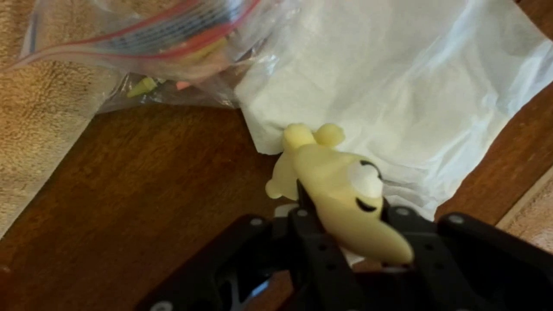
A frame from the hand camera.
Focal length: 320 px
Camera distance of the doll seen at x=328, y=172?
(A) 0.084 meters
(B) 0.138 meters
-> (B) 0.138 meters
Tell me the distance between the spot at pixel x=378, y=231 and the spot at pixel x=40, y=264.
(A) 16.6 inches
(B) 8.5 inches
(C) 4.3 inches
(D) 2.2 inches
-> (B) 8.5 inches
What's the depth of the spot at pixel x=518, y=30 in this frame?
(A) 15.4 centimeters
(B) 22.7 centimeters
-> (B) 22.7 centimeters
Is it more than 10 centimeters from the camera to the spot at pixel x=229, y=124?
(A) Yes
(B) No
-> (A) Yes
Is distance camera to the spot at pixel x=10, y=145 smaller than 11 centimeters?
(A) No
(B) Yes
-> (A) No
